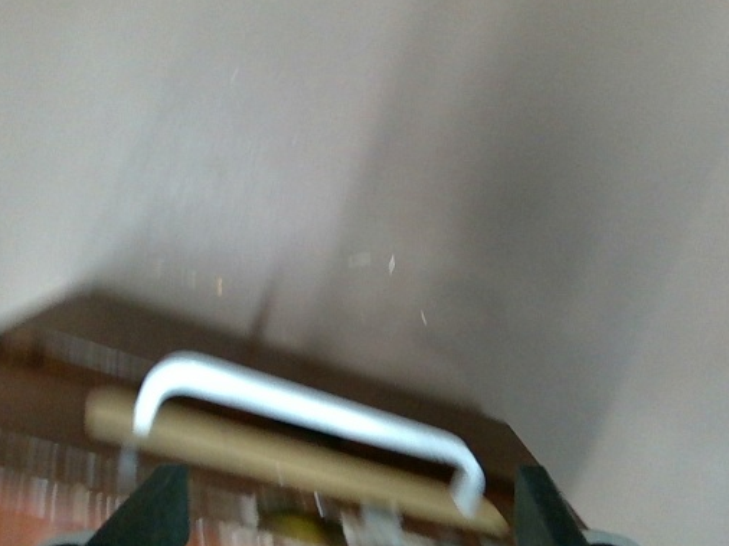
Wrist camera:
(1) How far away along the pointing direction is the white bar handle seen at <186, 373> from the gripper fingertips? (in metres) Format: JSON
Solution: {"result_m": 0.082}
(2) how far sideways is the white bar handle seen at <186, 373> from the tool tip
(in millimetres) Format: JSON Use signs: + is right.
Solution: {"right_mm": -78}
